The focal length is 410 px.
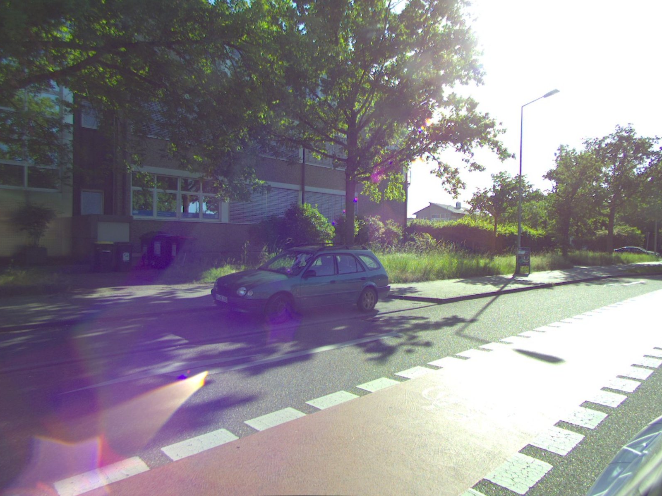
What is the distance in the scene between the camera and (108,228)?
14578 millimetres

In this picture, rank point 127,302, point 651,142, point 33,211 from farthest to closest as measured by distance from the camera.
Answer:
point 651,142
point 33,211
point 127,302

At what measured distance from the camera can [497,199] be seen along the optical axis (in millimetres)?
24040

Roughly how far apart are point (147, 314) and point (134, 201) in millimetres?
15871

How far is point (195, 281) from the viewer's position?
12.0 metres

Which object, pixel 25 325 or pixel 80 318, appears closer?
pixel 25 325

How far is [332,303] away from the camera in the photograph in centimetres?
873

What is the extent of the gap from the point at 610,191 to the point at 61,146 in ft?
139

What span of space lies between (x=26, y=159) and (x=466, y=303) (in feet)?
55.5

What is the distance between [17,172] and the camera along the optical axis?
63.2 feet

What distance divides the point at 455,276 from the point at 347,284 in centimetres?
954

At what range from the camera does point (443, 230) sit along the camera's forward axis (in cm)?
2975

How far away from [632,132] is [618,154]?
2.29 m

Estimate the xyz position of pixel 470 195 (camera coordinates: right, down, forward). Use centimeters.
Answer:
(853, -310, 2573)

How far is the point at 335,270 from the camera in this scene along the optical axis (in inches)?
345

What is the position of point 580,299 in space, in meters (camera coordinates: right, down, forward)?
(6.97, 1.38, 11.97)

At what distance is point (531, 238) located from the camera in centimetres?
3399

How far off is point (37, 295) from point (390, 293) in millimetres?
8566

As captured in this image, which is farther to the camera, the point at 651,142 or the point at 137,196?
the point at 651,142

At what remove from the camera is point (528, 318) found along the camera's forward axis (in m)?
8.83

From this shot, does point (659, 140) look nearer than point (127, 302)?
No

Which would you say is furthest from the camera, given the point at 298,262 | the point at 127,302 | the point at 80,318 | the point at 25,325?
the point at 298,262

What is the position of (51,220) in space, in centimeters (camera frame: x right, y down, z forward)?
(-1132, -107, 1598)
